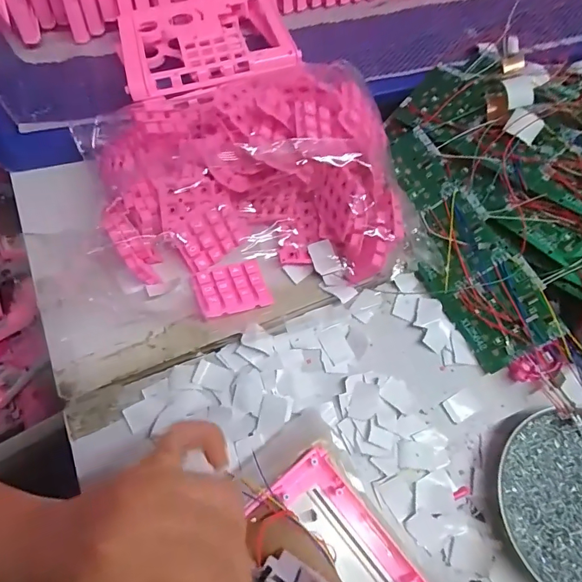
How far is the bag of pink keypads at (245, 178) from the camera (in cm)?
36.3
